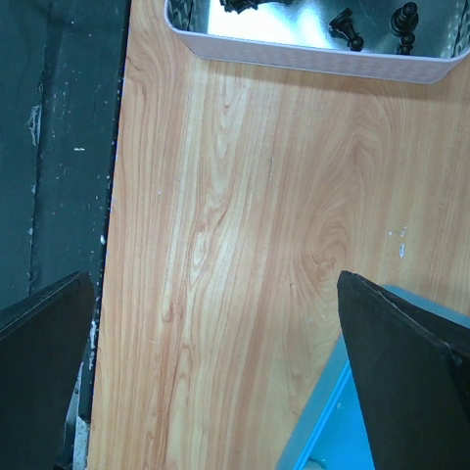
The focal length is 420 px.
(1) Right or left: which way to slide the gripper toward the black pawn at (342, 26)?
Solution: right
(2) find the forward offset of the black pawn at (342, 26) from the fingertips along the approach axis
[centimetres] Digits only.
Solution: 18.4
